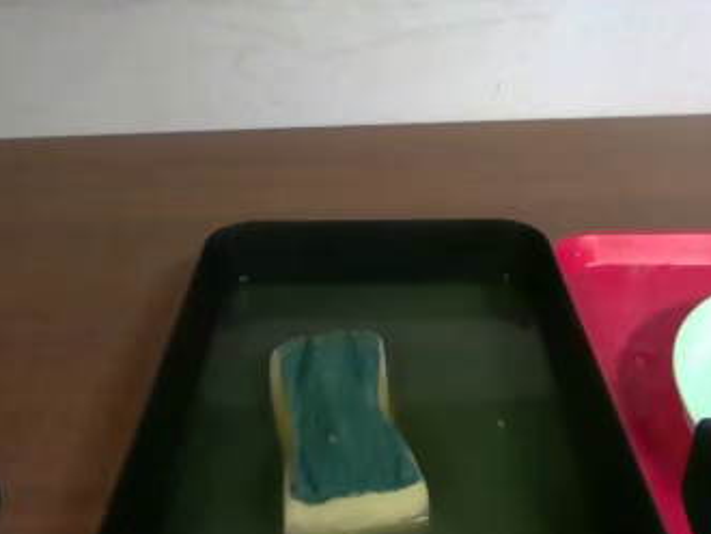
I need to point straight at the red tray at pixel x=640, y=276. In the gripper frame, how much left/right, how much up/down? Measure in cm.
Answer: right by 17.6, down by 14.2
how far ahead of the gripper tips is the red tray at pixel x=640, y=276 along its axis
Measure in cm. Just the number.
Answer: 28.4
